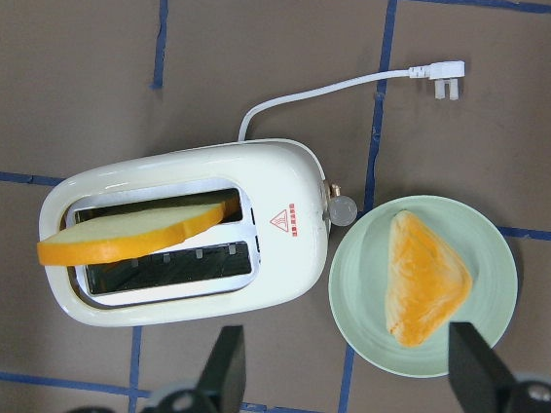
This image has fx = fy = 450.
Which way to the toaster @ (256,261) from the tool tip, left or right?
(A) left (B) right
(A) left
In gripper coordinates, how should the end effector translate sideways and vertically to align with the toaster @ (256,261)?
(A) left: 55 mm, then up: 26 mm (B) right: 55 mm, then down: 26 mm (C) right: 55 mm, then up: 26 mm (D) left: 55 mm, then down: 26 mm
(D) left: 55 mm, then down: 26 mm
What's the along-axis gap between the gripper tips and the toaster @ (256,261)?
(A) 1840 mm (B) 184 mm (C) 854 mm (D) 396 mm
(B) 184 mm
